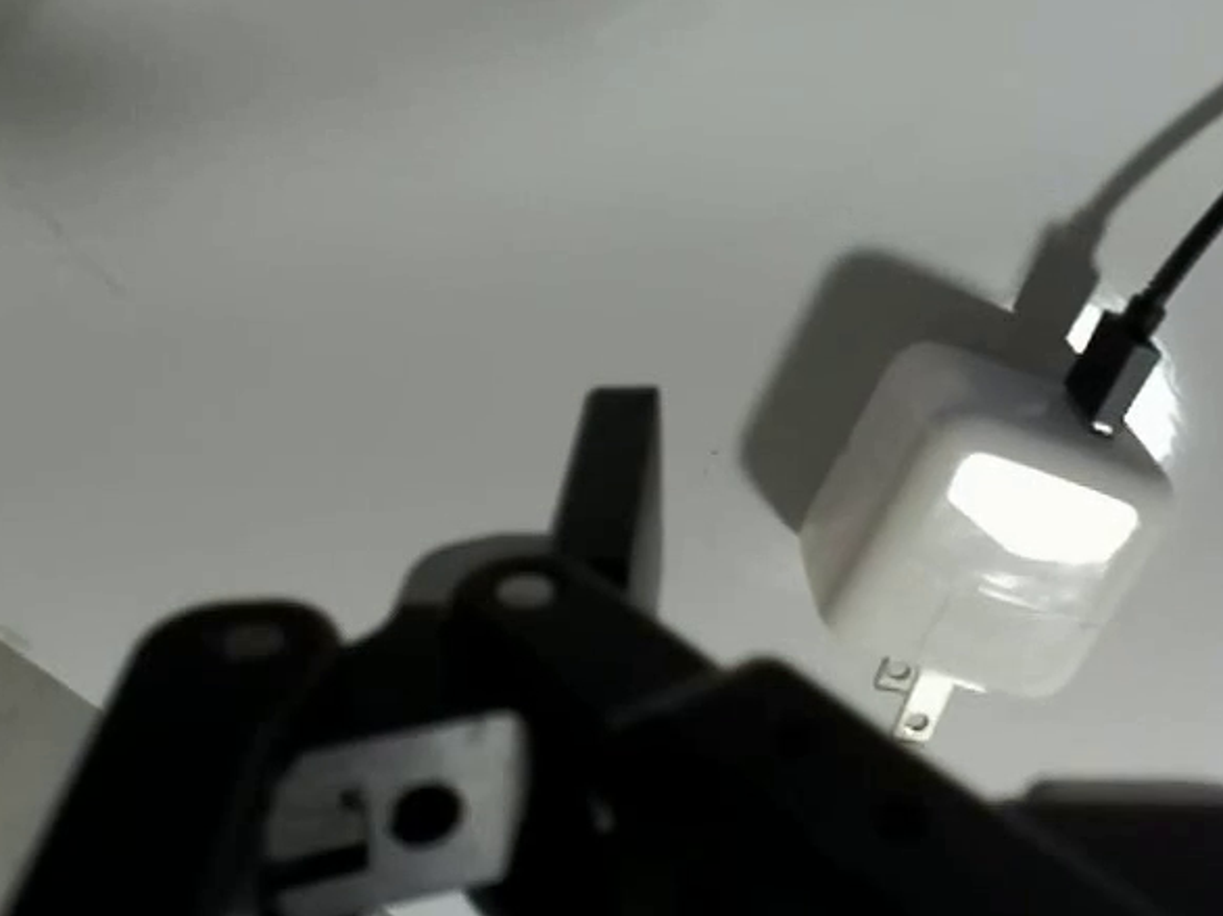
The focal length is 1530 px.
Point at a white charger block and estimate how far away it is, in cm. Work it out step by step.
Position in the image: (984, 524)
Endpoints: (907, 662), (1060, 386)
Span in pixels = √((1060 − 907)² + (662 − 386)²) = 316 px
True span ≈ 5.0 cm
Depth = focal length × true span ÷ span in pixels = 1530 × 5.0 ÷ 316 = 24.2 cm
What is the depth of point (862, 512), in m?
0.236
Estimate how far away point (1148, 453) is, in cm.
24.3
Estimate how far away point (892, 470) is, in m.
0.232
